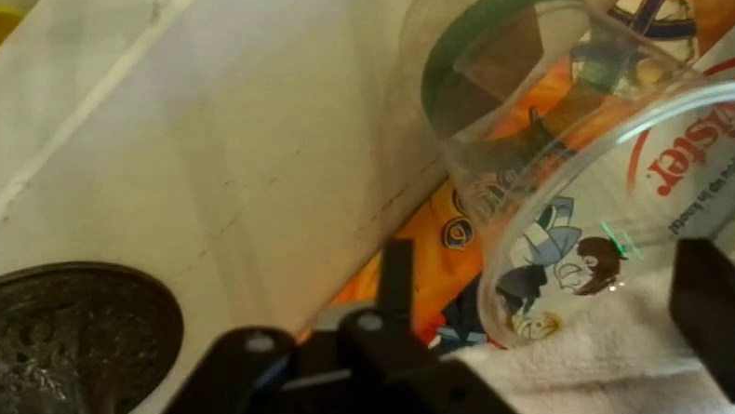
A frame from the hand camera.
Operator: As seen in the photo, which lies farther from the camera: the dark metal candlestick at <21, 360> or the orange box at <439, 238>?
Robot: The orange box
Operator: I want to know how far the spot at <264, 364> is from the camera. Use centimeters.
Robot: 11.0 centimeters
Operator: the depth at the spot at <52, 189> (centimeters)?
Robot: 20.2 centimeters
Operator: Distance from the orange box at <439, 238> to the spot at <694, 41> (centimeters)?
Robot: 12.8 centimeters
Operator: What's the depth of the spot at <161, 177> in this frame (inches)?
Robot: 8.6 inches
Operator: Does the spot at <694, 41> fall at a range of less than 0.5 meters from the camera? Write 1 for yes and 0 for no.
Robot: 1
